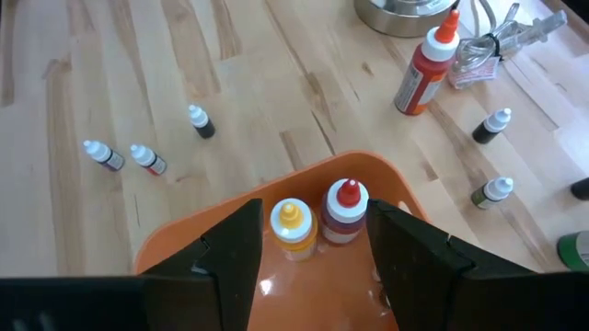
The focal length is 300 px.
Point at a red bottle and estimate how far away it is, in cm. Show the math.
Location: (433, 60)
Edges: (414, 53), (446, 71)
Apparent size = sqrt((446 - 414)^2 + (71 - 53)^2) = 37 px
Physical size ≈ 3.2 cm
Depth = focal length * physical size / apparent size = 300 * 3.2 / 37 = 25.9 cm
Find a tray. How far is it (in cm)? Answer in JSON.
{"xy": [317, 293], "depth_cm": 26.2}
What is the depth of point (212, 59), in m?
0.382
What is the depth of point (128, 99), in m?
0.364
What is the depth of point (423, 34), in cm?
37.0
